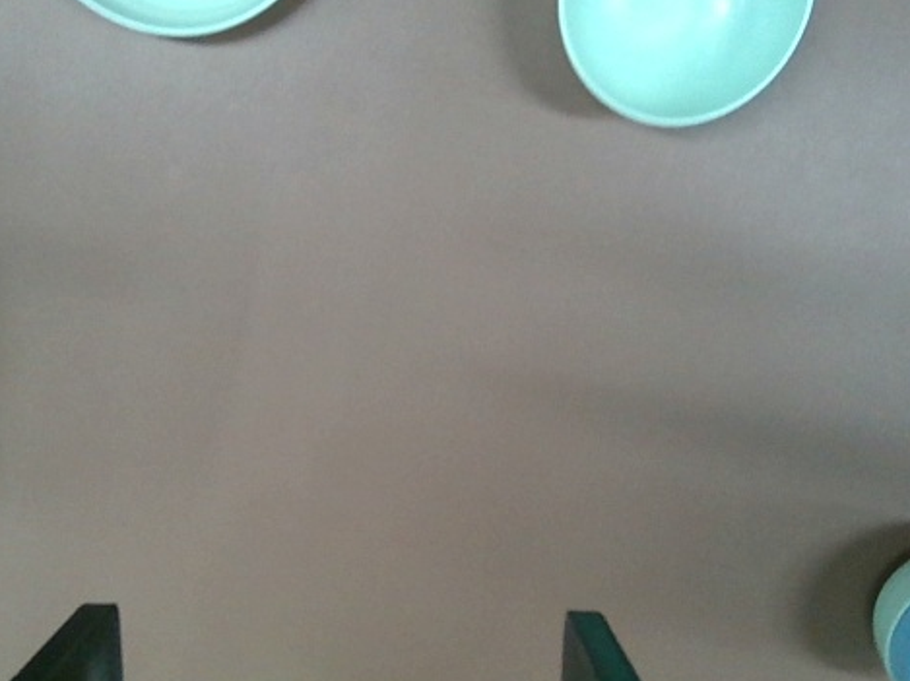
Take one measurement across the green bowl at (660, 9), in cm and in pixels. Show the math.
True size ~ 13.4 cm
Endpoints: (559, 9), (810, 9)
Apparent size = 810 - 559 = 251 px
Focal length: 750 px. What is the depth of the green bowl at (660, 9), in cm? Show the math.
Depth = focal length * true size / apparent size = 750 * 13.4 / 251 = 40.0 cm
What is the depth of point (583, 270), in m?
0.51
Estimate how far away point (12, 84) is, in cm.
48.8
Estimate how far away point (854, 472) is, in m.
0.54
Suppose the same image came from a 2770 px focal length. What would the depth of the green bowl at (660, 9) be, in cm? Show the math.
Depth = focal length * true size / apparent size = 2770 * 13.4 / 251 = 147.9 cm
